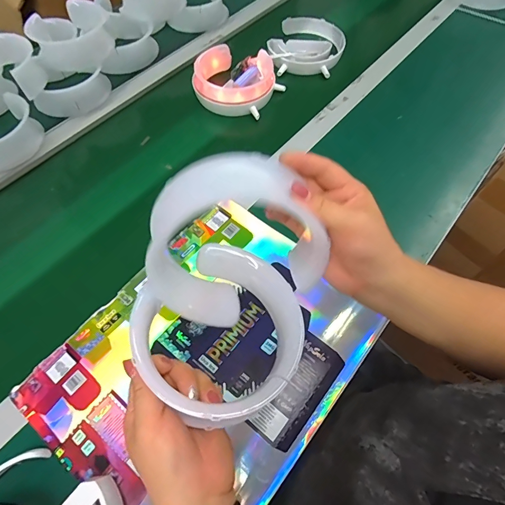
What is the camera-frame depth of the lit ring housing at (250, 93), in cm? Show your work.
Edge pixels: (192, 87), (284, 87)
Physical size across the view ≈ 17.2 cm
Apparent size = 284 − 192 = 92 px
Focal length ≈ 360 px
Distance = focal length × physical size ÷ apparent size = 360 × 17.2 ÷ 92 = 67.3 cm
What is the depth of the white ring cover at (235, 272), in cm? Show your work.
Edge pixels: (212, 243), (212, 429)
Physical size across the view ≈ 15.4 cm
Apparent size = 429 − 243 = 186 px
Distance = focal length × physical size ÷ apparent size = 360 × 15.4 ÷ 186 = 29.8 cm
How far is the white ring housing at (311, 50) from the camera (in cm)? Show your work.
Edge pixels: (266, 45), (345, 45)
Physical size across the view ≈ 16.4 cm
Apparent size = 345 − 266 = 79 px
Distance = focal length × physical size ÷ apparent size = 360 × 16.4 ÷ 79 = 74.7 cm
